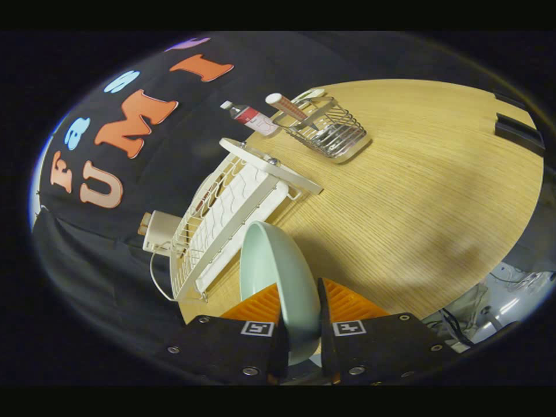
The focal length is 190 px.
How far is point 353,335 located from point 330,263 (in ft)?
0.488

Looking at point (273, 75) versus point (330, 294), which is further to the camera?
point (273, 75)

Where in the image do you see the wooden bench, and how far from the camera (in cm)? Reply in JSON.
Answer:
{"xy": [415, 191], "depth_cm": 16.4}

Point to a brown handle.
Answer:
(288, 107)

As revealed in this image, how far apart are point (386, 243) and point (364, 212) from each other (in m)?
0.052

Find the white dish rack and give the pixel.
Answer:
(224, 220)

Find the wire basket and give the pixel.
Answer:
[328,130]

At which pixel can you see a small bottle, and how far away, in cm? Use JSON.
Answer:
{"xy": [250, 116], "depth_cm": 46.0}

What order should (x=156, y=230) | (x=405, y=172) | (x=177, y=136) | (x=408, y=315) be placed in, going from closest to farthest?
(x=408, y=315)
(x=405, y=172)
(x=156, y=230)
(x=177, y=136)

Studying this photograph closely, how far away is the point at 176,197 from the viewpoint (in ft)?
2.719

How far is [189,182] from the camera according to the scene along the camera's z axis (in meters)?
0.809

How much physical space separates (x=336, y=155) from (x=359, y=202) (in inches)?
3.32

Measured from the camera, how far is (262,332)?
65 millimetres

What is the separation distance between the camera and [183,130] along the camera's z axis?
2.163 feet

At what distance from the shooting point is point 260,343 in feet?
0.187

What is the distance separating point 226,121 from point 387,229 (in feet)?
2.503

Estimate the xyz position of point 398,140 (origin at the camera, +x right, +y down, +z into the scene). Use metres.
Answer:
(0.164, -0.113, 0.210)

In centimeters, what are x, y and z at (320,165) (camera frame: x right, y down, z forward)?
(7.0, -8.4, 30.5)

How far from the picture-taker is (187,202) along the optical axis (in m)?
0.864

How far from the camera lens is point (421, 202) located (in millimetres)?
153

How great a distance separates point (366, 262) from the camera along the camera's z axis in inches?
6.70

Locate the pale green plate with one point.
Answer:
[276, 272]

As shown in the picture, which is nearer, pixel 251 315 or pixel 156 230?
pixel 251 315
